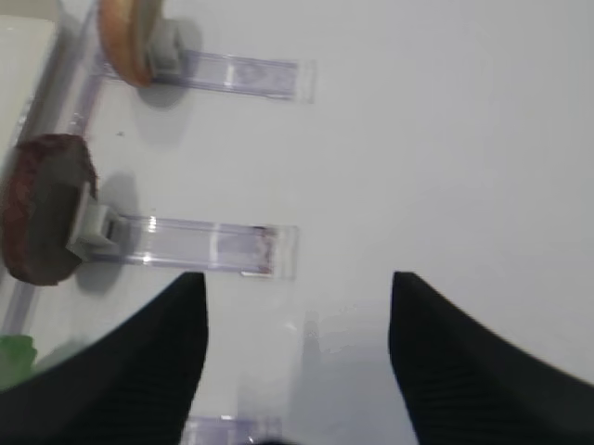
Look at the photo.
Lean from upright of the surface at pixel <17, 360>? 0 degrees
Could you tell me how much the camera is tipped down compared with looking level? 71 degrees
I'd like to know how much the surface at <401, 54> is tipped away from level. 0 degrees
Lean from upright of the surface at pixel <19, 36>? 88 degrees
